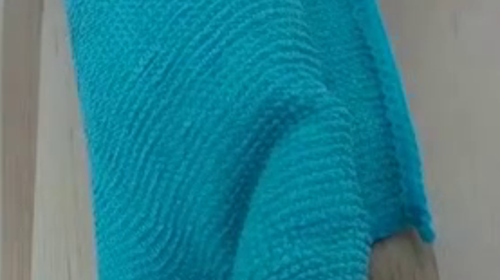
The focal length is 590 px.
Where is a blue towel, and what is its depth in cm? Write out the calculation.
Position in the image: (255, 165)
Edges: (91, 160), (410, 121)
Apparent size = sqrt((410 - 91)^2 + (160 - 121)^2) = 321 px
True size: about 6.1 cm
Distance = focal length * true size / apparent size = 590 * 6.1 / 321 = 11.2 cm
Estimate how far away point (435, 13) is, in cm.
11.5
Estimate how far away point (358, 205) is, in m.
0.098
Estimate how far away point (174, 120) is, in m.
0.111
